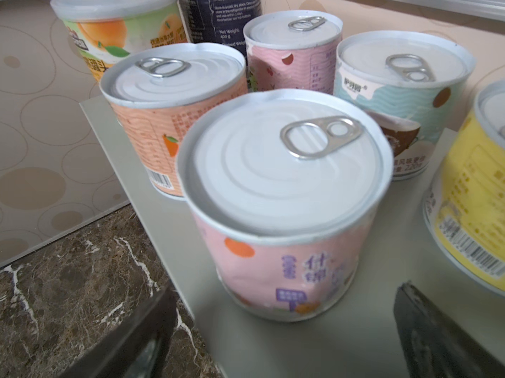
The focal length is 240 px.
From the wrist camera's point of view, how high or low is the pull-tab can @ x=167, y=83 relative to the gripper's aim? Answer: Up 6.7cm
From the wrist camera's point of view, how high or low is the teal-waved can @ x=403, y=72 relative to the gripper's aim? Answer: Up 7.1cm
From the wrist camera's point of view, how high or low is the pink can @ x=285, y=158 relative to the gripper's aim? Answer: Up 5.2cm
